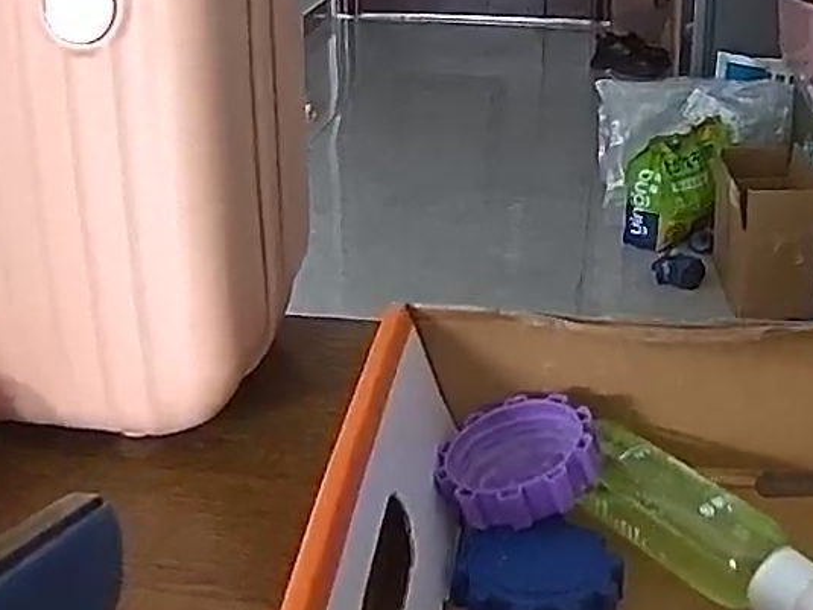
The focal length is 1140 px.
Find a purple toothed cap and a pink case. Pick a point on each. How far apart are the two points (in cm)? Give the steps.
Purple toothed cap: pixel (521, 463), depth ≈ 35.9 cm
Pink case: pixel (66, 236), depth ≈ 37.9 cm
Offset across the image ≈ 17.4 cm
Depth offset = 37.9 − 35.9 = 2.0 cm
Distance = √(offset across the image² + depth offset²) = √(17.4² + 2.0²) = 17.5 cm
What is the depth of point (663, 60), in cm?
367.0
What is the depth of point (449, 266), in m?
2.497
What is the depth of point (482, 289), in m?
2.384
